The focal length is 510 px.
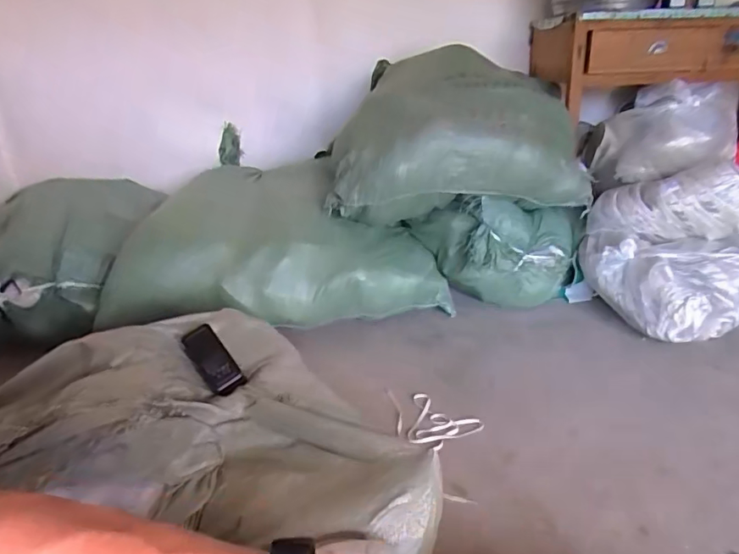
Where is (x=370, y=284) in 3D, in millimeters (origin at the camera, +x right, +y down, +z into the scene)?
(6, 19, 1362)

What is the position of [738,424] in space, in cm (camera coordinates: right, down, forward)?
(72.9, 29.2, 94.6)

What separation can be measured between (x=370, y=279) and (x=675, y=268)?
0.796m

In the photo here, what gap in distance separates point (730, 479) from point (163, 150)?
90.32 inches

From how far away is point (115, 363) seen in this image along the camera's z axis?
0.827 meters

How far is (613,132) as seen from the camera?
59.63 inches

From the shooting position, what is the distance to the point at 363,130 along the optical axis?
5.338 ft

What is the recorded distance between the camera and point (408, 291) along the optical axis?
1.390 m

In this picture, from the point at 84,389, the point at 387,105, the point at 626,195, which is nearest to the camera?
the point at 84,389

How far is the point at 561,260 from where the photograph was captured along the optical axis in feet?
4.593

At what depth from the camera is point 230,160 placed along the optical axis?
7.304 feet

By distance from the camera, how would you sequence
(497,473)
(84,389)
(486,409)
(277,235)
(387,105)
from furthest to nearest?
(277,235)
(387,105)
(486,409)
(497,473)
(84,389)

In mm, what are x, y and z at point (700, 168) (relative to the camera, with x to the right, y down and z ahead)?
(910, -297, 1327)

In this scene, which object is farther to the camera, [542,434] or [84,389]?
[542,434]

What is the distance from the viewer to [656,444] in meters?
0.924

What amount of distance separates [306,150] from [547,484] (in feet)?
5.418

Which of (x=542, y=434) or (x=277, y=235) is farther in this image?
(x=277, y=235)

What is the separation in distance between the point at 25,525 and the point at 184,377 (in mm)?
646

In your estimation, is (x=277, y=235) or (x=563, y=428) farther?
(x=277, y=235)

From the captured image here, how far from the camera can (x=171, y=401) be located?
0.781 meters

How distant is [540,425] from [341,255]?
646 mm

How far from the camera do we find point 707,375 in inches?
42.55

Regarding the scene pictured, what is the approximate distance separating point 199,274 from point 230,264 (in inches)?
3.34
